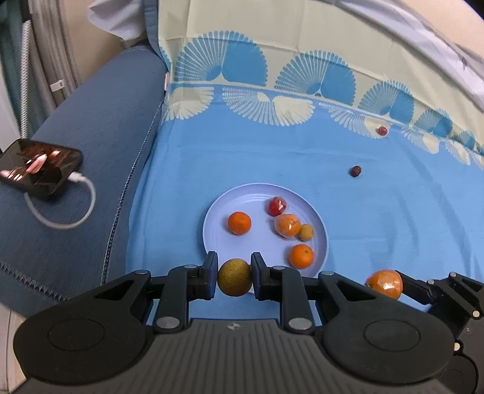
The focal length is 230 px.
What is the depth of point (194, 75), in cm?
54.9
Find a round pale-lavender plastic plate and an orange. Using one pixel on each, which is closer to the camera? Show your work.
Round pale-lavender plastic plate: pixel (251, 198), depth ~ 39.3 cm
Orange: pixel (239, 223), depth ~ 33.7 cm
Comparison: 33.7 < 39.3
Closer to the camera: orange
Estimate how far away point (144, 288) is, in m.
0.083
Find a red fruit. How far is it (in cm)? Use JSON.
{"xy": [278, 204], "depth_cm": 37.2}
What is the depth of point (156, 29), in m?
0.461
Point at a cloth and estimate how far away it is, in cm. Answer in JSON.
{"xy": [283, 95], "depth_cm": 61.1}
